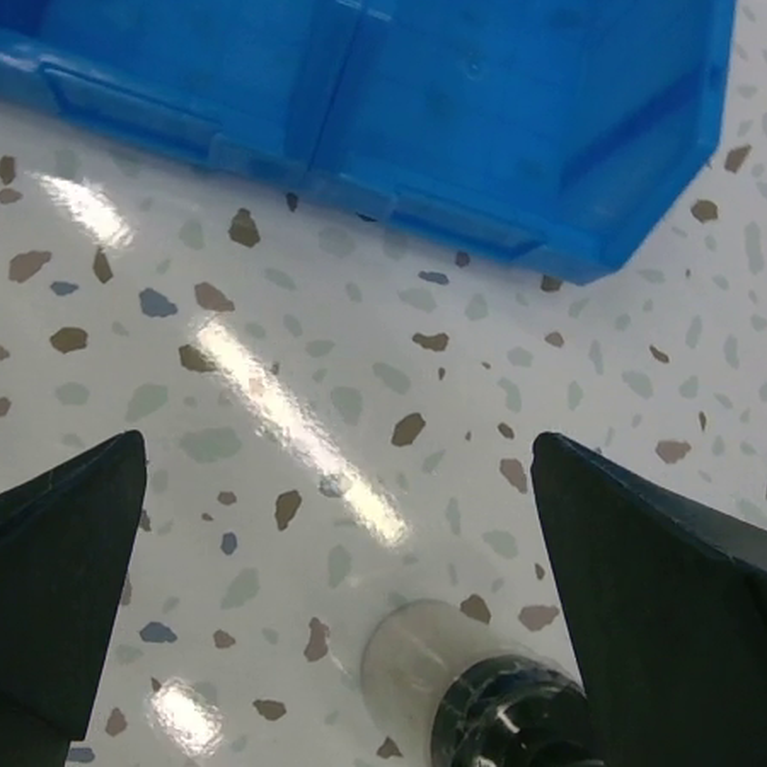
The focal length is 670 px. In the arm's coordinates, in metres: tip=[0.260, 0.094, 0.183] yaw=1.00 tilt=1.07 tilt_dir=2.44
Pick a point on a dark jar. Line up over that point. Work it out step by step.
Dark jar: at (501, 720)
Spot straight below the gripper: (257, 471)
Offset right in the image ≈ 0.068 m
Offset up in the image ≈ -0.081 m
Image right, in the arm's axes = (cos(yaw), sin(yaw)) = (cos(1.00), sin(1.00)) = (0.540, 0.841)
Image up, in the arm's axes = (-sin(yaw), cos(yaw)) = (-0.841, 0.540)
Move = offset right · image right + offset up · image up = 0.068 · (0.540, 0.841) + (-0.081) · (-0.841, 0.540) = (0.105, 0.013) m
New position = tip + move = (0.260, 0.094) + (0.105, 0.013) = (0.365, 0.107) m
Distance to move = √(0.105² + 0.013²) = 0.106 m
Lined up already (within 0.02 m)? 0.106 ≥ 0.02, so no
